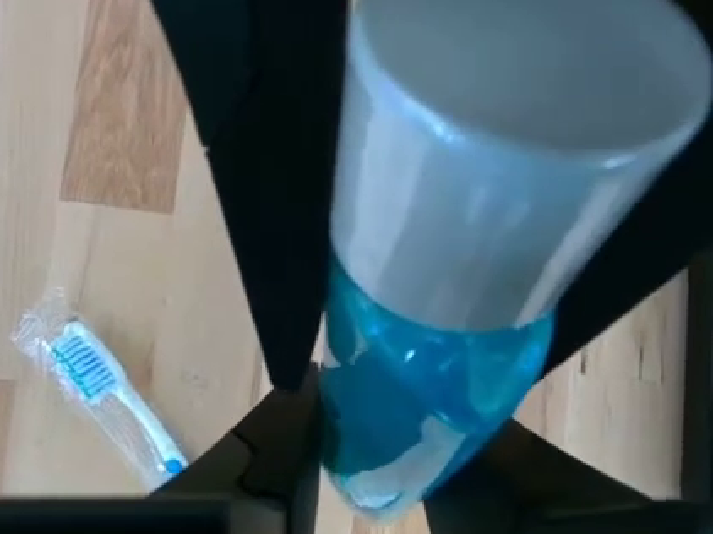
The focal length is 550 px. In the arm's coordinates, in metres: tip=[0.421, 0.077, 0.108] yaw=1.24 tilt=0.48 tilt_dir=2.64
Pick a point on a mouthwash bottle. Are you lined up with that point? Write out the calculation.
Mouthwash bottle: at (529, 90)
Spot straight below the gripper: (315, 370)
Offset right in the image ≈ -0.001 m
Offset up in the image ≈ 0.025 m
Image right, in the arm's axes = (cos(yaw), sin(yaw)) = (cos(1.24), sin(1.24)) = (0.325, 0.946)
Image up, in the arm's axes = (-sin(yaw), cos(yaw)) = (-0.946, 0.325)
Move = offset right * image right + offset up * image up = -0.001 * (0.325, 0.946) + 0.025 * (-0.946, 0.325) = (-0.024, 0.007) m
New position = tip + move = (0.421, 0.077) + (-0.024, 0.007) = (0.397, 0.084) m
Distance to move = sqrt((-0.024)^2 + 0.007^2) = 0.025 m
Lined up (within 0.02 m)? 0.025 >= 0.02, so no
